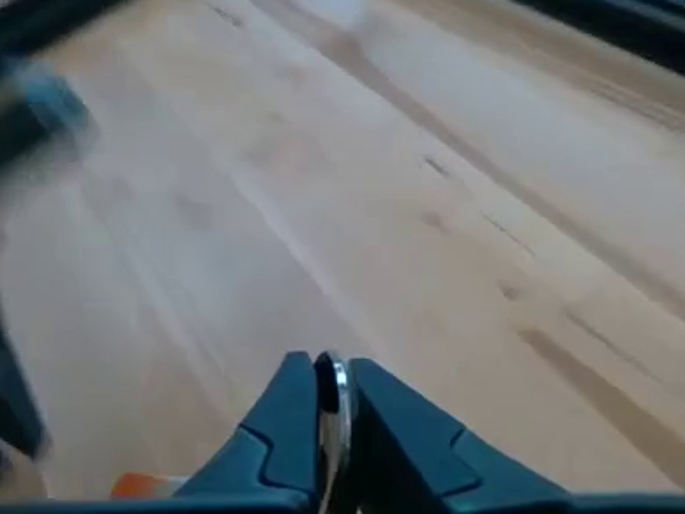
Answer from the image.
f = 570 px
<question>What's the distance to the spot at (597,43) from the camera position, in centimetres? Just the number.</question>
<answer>29.2</answer>
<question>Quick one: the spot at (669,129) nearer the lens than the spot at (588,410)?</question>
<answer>No</answer>
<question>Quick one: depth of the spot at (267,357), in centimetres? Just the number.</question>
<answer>22.3</answer>
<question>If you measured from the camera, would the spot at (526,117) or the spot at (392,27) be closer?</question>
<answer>spot at (526,117)</answer>
